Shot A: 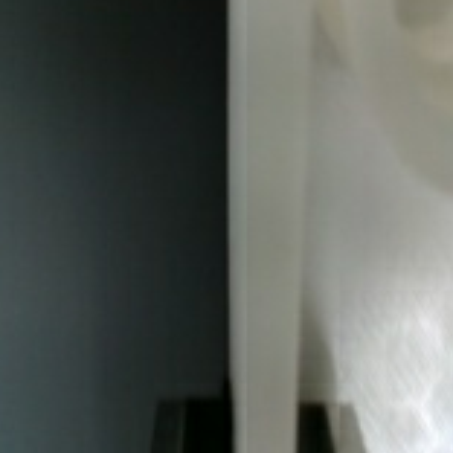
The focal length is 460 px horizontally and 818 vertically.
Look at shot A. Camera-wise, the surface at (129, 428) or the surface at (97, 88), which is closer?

the surface at (97, 88)

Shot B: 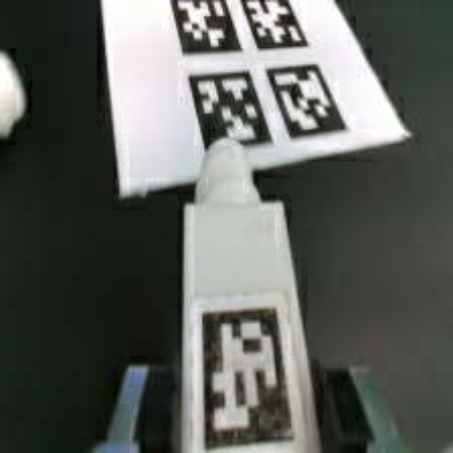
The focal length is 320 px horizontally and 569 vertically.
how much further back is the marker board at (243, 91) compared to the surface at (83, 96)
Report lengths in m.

0.031m

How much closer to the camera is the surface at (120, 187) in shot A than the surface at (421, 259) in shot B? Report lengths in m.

0.096m

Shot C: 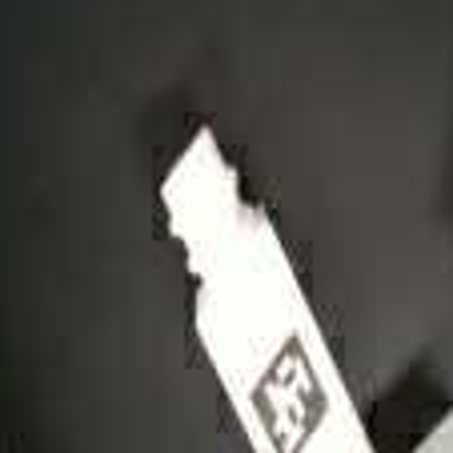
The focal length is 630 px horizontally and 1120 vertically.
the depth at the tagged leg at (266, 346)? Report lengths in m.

0.207m

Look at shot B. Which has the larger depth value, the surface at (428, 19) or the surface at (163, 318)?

the surface at (428, 19)

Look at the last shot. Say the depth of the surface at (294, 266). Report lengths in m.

0.236m

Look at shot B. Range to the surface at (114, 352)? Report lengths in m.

0.141m

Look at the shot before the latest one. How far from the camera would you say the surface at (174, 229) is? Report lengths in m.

0.172m

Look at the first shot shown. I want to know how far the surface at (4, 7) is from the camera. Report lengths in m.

0.092m

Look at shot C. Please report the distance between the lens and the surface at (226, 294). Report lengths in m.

0.206m

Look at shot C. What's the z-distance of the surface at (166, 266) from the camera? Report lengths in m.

0.234m

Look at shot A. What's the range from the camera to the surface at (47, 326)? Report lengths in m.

0.110m

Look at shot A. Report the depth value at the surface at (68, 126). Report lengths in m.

0.098m

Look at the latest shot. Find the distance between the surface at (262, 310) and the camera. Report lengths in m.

0.206m

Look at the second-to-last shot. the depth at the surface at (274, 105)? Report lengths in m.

0.230m

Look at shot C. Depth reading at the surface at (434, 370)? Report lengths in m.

0.241m

